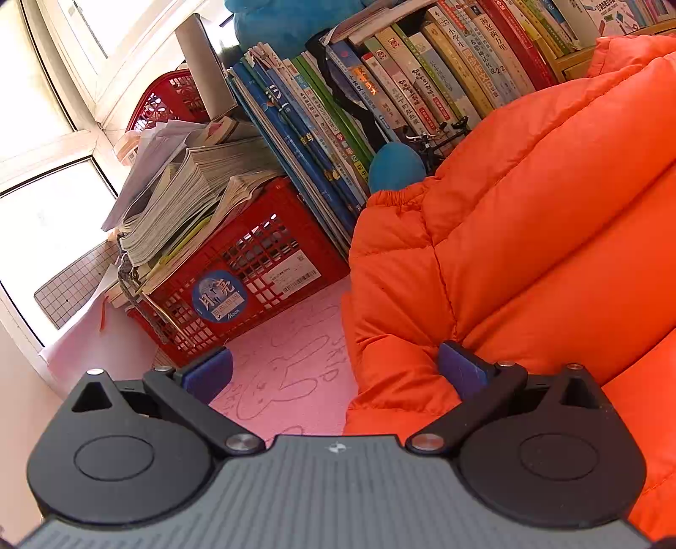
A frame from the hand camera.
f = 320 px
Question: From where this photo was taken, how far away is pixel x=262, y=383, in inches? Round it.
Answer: 11 inches

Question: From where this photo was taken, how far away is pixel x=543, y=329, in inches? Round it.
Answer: 4 inches

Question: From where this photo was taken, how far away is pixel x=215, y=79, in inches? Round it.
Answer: 12 inches

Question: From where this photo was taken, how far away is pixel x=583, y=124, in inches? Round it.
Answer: 4 inches

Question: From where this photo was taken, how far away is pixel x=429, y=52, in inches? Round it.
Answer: 12 inches

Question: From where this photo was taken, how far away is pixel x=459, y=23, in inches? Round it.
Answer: 11 inches

